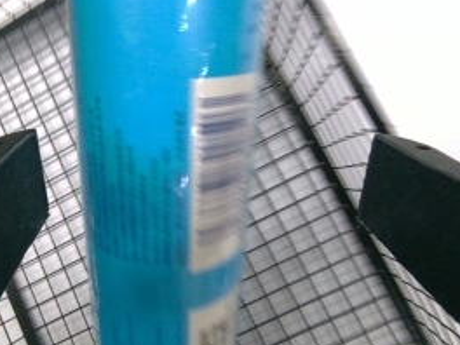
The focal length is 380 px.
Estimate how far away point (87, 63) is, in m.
0.106
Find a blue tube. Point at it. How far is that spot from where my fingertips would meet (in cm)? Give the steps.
Where the fingertips would meet: pixel (194, 144), depth: about 10.8 cm
Blue tube: pixel (169, 152), depth: about 10.5 cm
Forward = object depth - fingertip depth = 10.5 - 10.8 = -0.3 cm
Right of the fingertips: about -0.7 cm
Down from the fingertips: about 0.2 cm
Distance = sqrt(forward^2 + right^2 + down^2) = sqrt((-0.3)^2 + (-0.7)^2 + 0.2^2) = 0.8 cm
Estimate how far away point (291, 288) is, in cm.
21.3
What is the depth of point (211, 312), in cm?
12.1
